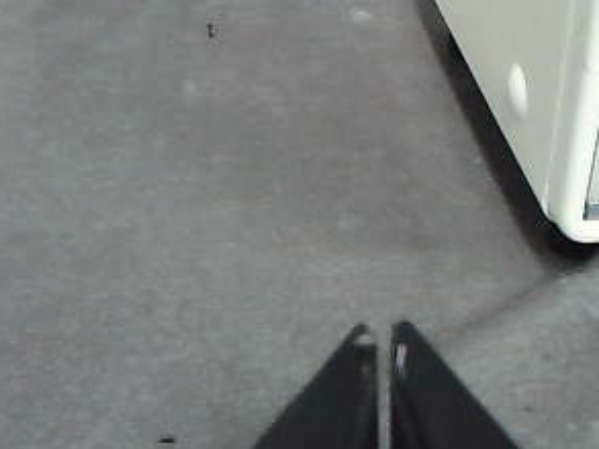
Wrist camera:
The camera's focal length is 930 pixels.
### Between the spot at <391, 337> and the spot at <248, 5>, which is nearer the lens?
the spot at <391, 337>

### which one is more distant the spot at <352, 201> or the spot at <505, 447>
the spot at <352, 201>

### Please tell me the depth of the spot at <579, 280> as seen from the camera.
about 30.6 centimetres

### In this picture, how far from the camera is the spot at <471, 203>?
about 34.2 centimetres

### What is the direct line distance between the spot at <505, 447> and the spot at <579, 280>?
about 23.2 centimetres

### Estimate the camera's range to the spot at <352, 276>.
about 31.2 centimetres

